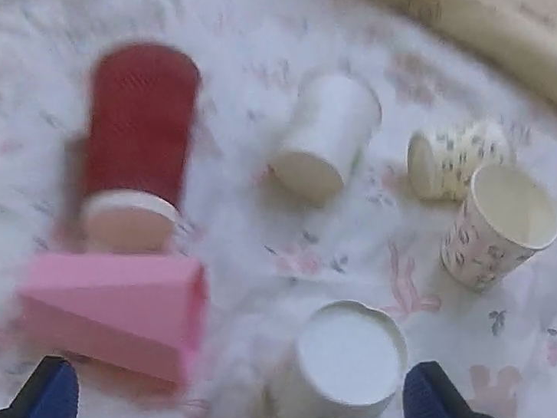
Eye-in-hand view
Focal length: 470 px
Any red cup in view? True or false?
true
From this vantage point, how far off is the small patterned cup at 455,158? Tell me briefly. Write "null" for anything that's not in the picture.
It's roughly 32.2 cm from the lens.
